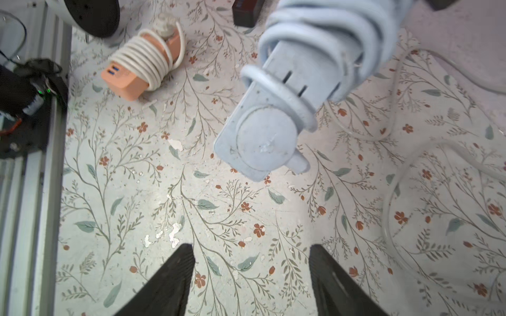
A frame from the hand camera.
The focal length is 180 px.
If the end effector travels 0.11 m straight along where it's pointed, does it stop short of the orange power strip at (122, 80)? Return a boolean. True
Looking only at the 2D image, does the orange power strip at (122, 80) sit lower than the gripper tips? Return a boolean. False
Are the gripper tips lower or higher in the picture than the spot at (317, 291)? Higher
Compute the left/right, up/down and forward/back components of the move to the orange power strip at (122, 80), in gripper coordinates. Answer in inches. Left by 8.2 in, up by 2.4 in, forward by 9.3 in
